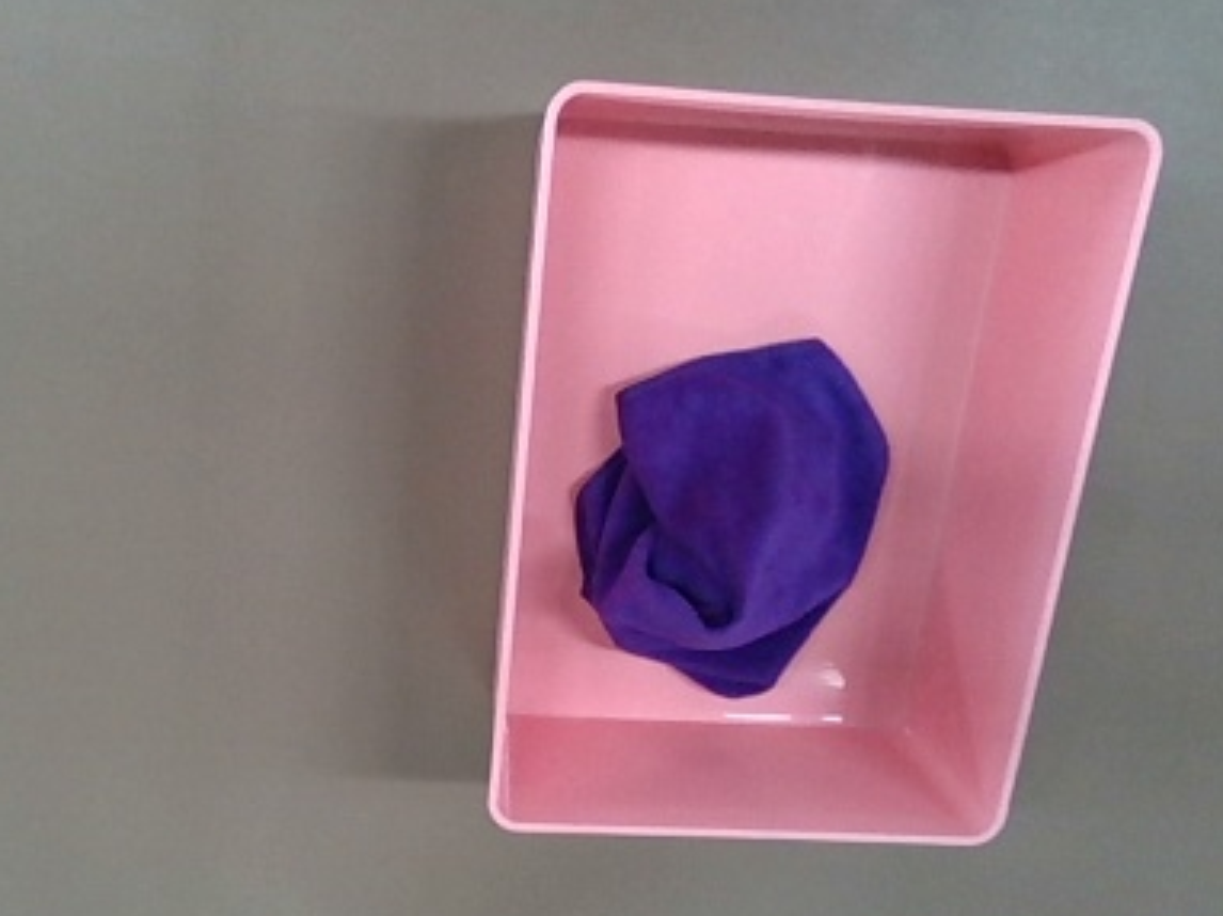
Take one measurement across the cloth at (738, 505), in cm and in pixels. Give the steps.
True size ≈ 13.5 cm
Edges: (610, 455), (863, 554)
Size in the image = √((863 - 610)² + (554 - 455)²) = 272 px
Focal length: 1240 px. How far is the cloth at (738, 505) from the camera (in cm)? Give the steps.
Distance = focal length · true size / size in the image = 1240 · 13.5 / 272 = 61.5 cm
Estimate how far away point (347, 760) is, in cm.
65.7
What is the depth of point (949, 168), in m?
0.567
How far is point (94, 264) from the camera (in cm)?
56.9
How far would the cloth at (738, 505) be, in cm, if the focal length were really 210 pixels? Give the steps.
Distance = focal length · true size / size in the image = 210 · 13.5 / 272 = 10.4 cm
